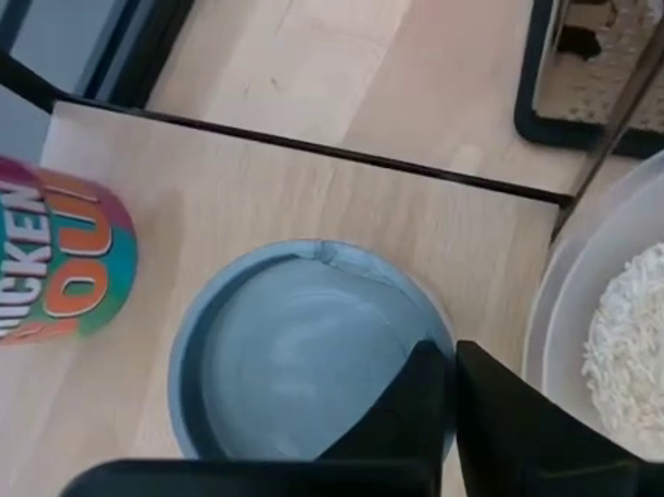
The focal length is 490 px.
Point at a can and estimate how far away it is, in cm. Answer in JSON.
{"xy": [27, 259], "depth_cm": 13.7}
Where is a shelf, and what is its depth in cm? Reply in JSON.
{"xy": [260, 195], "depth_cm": 17.2}
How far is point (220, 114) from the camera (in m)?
0.22
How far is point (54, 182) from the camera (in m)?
0.16
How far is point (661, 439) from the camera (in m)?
0.17
